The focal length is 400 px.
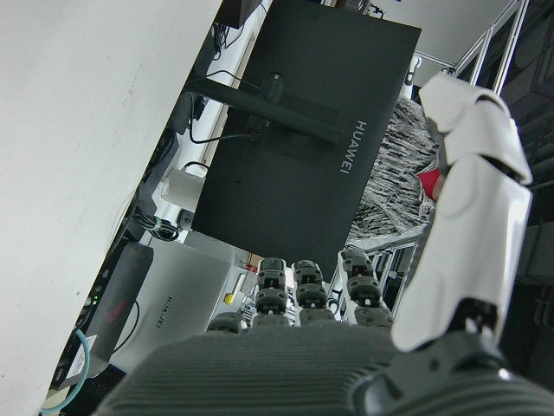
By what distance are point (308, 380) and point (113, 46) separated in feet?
1.397

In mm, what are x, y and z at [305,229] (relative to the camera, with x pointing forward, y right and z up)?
(795, 55, -36)

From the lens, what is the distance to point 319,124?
0.725m

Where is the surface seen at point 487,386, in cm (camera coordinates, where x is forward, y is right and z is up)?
(7.6, 4.0, -3.3)

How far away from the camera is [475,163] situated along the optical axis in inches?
4.19

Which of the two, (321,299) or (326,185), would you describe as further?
(326,185)

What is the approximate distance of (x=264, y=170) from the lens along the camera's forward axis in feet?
2.672

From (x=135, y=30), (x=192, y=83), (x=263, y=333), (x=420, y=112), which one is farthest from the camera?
(x=420, y=112)

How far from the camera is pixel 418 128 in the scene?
4.149 feet

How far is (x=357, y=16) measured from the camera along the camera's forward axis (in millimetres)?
809

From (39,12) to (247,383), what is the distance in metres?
0.343

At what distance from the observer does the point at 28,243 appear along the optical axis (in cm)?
40.4

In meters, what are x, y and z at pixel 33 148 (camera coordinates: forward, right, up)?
(0.360, -0.220, 0.056)

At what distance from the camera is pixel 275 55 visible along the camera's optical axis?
83.1cm

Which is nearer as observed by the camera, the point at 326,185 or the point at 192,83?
the point at 192,83

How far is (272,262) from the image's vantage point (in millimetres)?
240

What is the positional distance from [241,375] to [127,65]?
0.444 m

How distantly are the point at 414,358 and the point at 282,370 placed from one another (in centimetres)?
3.1

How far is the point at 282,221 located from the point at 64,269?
419 mm

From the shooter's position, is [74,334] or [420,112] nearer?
[74,334]

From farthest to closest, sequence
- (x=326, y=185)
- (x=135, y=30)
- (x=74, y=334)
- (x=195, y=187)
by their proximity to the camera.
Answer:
(x=195, y=187) → (x=326, y=185) → (x=74, y=334) → (x=135, y=30)

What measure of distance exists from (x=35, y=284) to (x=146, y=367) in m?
0.415

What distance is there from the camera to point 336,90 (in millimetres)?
799
